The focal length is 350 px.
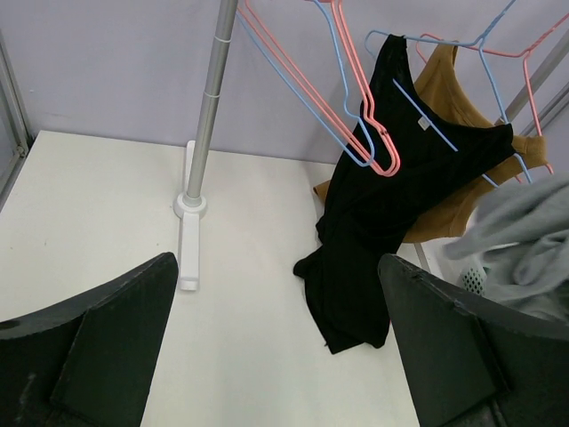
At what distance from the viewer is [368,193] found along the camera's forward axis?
65.7 centimetres

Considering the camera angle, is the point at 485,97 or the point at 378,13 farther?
the point at 485,97

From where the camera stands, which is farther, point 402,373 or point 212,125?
point 402,373

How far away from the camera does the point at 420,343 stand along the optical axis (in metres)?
0.108

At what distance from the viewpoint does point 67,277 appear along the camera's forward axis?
525mm

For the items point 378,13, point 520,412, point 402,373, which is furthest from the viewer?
point 378,13

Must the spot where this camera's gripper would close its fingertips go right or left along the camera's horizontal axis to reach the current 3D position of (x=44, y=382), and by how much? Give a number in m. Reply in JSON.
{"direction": "left", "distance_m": 0.044}

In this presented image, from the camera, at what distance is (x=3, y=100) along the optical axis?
24.45 inches

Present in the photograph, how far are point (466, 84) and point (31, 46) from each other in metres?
0.869

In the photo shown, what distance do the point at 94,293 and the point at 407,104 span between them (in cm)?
59.3

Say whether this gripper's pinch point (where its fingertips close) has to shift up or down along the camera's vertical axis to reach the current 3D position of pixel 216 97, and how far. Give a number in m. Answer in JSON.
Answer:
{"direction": "up", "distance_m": 0.191}

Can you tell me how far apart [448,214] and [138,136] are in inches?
25.63

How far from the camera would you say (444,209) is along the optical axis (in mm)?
612

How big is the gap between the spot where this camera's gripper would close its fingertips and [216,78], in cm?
39.7

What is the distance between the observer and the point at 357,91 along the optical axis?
0.748 metres

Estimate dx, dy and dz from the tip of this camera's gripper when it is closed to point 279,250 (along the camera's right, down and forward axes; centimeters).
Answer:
(-1.0, 4.6, 52.5)

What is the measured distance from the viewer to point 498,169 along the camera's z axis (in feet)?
1.750

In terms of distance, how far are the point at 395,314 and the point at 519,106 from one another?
59.8 cm

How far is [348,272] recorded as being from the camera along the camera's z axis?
654 mm

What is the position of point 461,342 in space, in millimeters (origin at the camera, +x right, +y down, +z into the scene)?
(43, 31, 84)

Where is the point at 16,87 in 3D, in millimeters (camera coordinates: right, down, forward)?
(-494, -237, 628)

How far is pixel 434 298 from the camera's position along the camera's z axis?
9.9 centimetres

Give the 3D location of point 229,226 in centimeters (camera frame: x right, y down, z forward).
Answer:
(-10.9, 1.9, 67.8)

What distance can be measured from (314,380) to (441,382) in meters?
0.479

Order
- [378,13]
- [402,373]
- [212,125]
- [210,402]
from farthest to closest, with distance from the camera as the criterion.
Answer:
[378,13] → [402,373] → [212,125] → [210,402]

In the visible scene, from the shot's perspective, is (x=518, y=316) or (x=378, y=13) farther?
(x=378, y=13)

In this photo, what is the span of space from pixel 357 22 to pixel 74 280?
65.6cm
